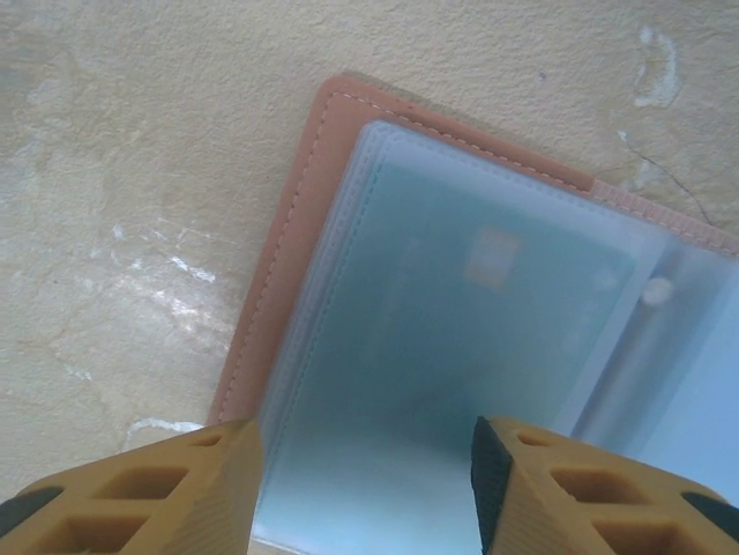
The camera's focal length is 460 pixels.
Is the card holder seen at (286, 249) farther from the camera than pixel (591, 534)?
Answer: Yes.
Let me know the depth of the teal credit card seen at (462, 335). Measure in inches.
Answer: 3.7 inches.
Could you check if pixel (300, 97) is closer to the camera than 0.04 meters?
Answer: No.
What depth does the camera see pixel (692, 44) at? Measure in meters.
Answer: 0.088 meters.
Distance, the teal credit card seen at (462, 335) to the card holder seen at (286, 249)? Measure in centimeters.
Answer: 4.2 centimeters.
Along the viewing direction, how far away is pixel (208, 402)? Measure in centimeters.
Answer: 11.1 centimeters.
